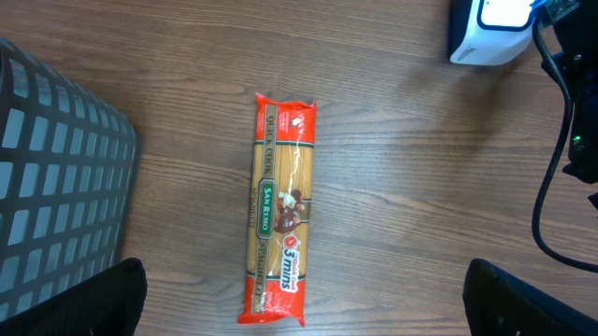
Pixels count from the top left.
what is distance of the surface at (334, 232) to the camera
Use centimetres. 44.3 cm
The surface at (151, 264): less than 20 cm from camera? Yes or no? No
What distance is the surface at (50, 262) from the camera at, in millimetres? 273 mm
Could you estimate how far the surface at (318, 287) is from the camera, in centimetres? 43.9 cm
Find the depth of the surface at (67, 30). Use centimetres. 45.2 cm
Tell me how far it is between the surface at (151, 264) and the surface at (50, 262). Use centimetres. 17.4 cm
